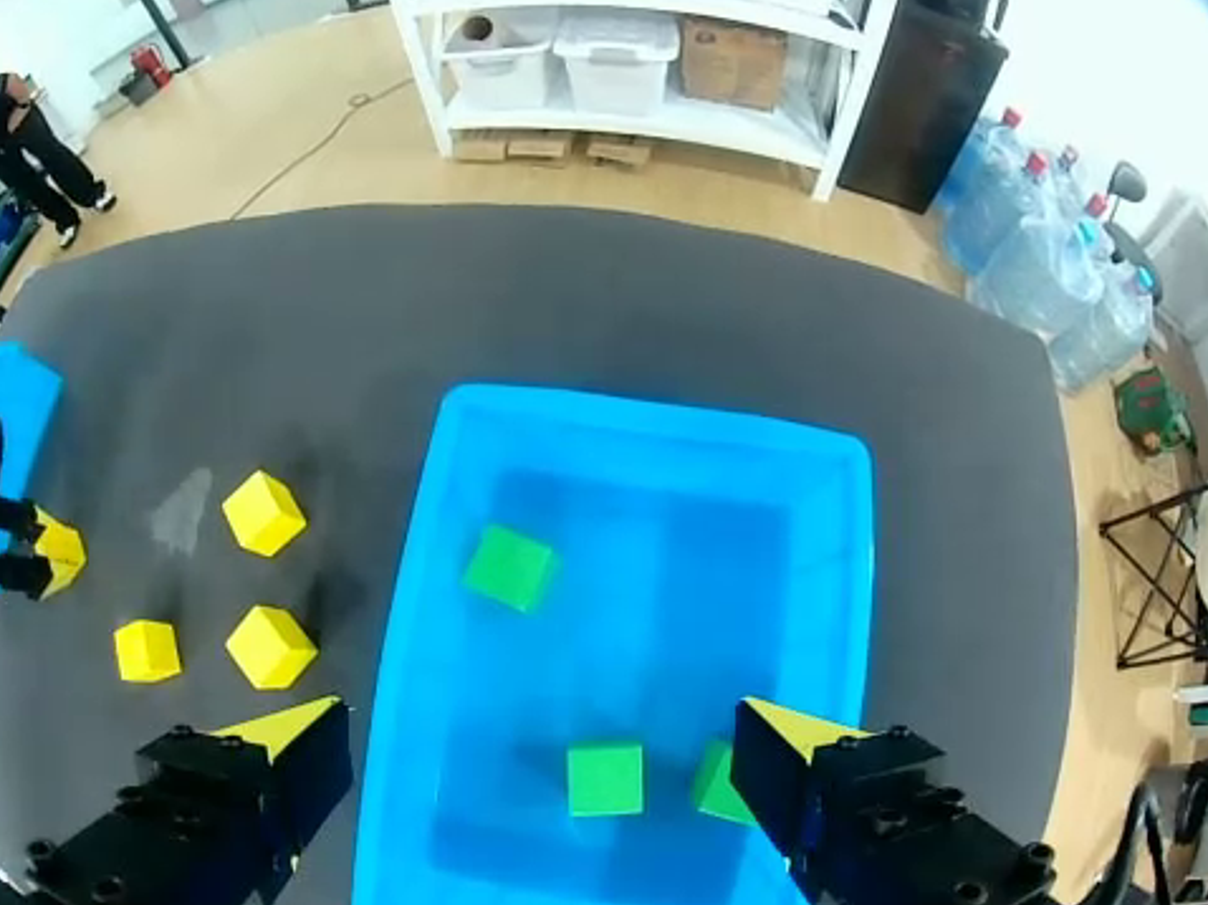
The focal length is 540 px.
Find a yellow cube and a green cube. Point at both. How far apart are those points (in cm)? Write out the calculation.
Yellow cube: at (266, 519), depth ≈ 24.3 cm
Green cube: at (511, 564), depth ≈ 22.1 cm
Offset in the image plane ≈ 13.1 cm
Depth offset = 24.3 - 22.1 = 2.2 cm
Straight-line distance = √(offset in the image plane² + depth offset²) = √(13.1² + 2.2²) = 13.3 cm
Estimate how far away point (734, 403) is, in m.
0.27
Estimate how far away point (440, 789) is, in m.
0.23
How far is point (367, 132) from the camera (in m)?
1.38
